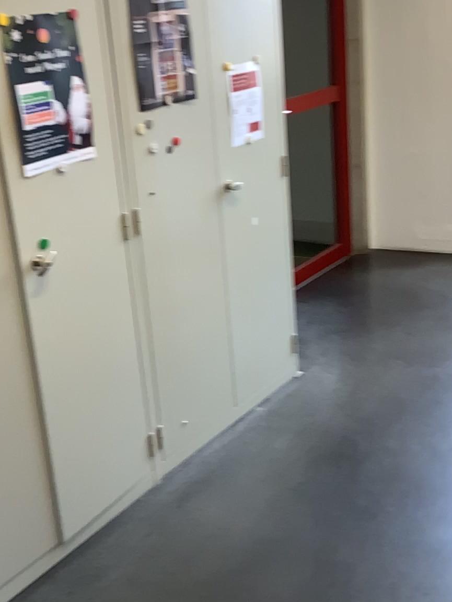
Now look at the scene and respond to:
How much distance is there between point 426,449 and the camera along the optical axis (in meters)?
3.06

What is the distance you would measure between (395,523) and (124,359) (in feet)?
3.30

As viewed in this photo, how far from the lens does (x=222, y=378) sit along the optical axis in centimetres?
336

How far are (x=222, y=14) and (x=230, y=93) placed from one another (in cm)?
29

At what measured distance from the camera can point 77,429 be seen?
8.64ft

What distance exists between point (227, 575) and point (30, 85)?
59.6 inches

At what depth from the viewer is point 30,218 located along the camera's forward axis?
233 cm

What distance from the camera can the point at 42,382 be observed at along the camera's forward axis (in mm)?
2454

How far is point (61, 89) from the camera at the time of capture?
237cm

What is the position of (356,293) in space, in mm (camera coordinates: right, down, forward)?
(717, -47, 4662)

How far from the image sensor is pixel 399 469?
2.95 meters

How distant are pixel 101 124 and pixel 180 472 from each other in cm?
128

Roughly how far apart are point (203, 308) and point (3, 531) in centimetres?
116

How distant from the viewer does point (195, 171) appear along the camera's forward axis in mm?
3023

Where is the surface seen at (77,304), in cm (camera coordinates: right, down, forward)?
(-46, 1, 256)

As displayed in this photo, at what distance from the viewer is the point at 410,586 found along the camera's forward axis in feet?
7.79

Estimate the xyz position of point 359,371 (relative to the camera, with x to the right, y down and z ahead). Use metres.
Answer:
(0.59, 0.31, 3.73)
